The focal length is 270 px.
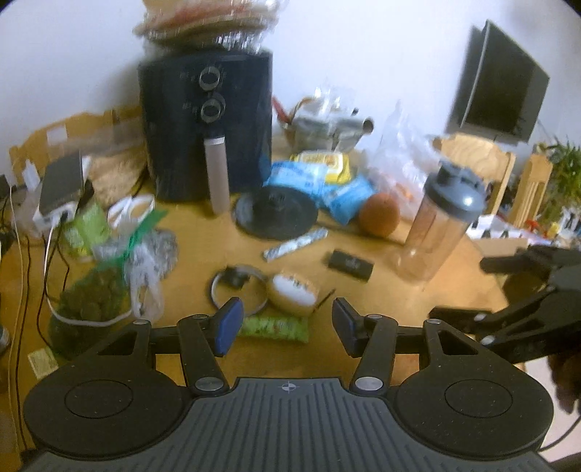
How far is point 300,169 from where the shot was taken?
1.836ft

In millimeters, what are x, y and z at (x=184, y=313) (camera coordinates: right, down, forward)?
(-142, 97, 344)

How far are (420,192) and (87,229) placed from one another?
593 mm

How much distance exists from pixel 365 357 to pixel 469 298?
444mm

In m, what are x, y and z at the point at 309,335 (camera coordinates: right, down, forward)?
(0.028, 0.122, 0.339)

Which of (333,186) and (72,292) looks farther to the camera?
(333,186)

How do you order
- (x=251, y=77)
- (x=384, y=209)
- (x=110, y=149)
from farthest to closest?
(x=110, y=149) > (x=384, y=209) > (x=251, y=77)

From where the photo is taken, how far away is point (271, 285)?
341 millimetres

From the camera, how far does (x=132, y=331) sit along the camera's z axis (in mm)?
82

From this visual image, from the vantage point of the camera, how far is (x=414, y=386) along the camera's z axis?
5.6 centimetres

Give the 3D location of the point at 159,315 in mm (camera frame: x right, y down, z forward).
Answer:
(-173, 99, 327)

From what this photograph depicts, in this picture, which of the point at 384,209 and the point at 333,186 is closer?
the point at 384,209

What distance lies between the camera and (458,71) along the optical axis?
836 mm

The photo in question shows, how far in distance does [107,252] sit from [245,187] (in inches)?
11.40

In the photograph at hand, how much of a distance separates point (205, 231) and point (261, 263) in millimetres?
123

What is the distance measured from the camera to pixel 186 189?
0.479 m

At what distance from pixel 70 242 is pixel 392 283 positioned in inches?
21.17

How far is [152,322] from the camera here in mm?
318

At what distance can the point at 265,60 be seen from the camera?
378 mm

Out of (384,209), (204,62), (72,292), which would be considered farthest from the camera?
(384,209)

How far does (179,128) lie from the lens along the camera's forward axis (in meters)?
0.389

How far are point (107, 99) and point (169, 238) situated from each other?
0.526 metres

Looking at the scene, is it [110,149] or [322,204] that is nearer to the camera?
[322,204]
